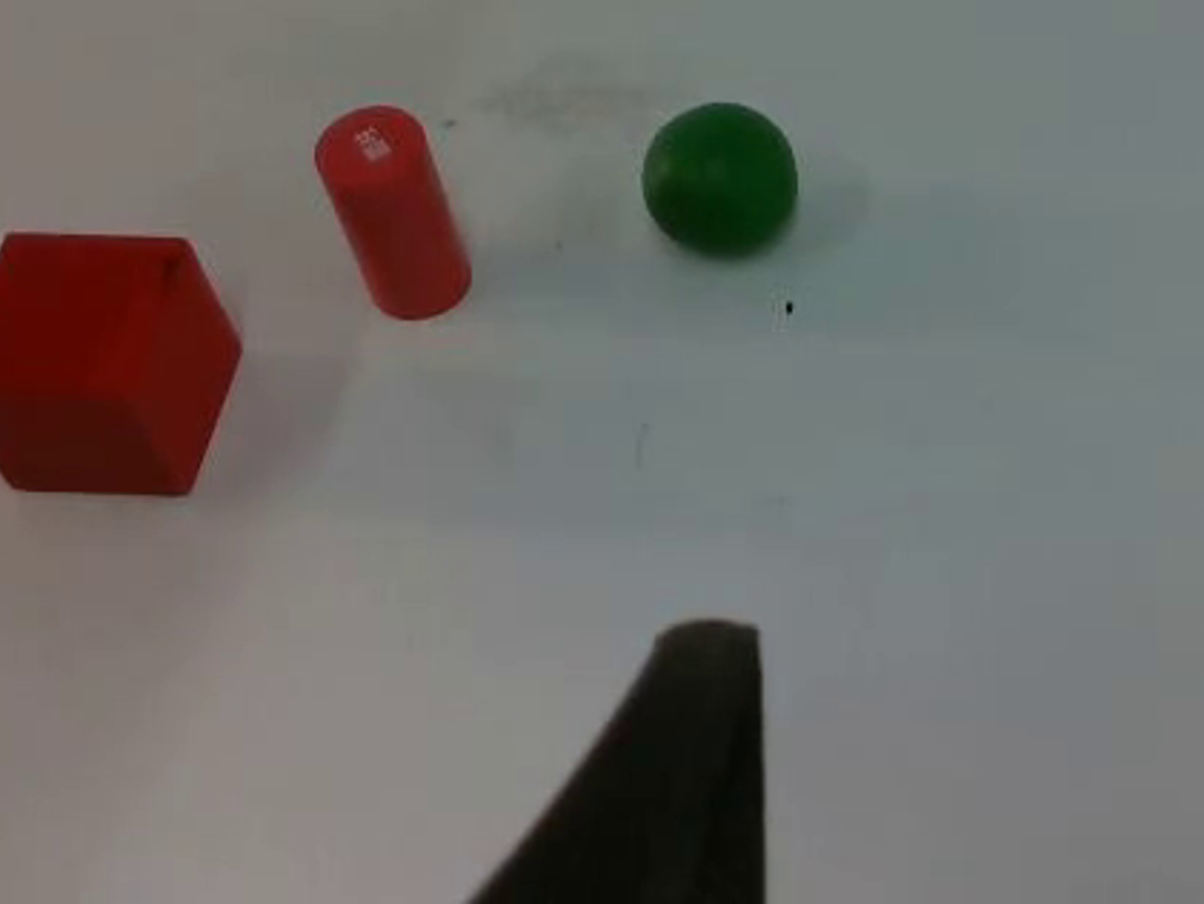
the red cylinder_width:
27 millimetres.
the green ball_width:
43 millimetres.
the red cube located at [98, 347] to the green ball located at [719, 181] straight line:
163 millimetres.
